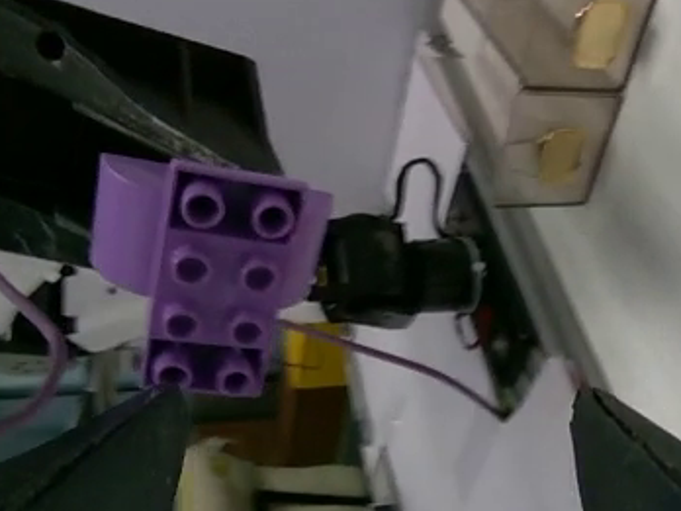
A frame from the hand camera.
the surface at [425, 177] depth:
32.5 inches.
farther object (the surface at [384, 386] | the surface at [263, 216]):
The surface at [384, 386].
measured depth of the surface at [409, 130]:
34.5 inches.
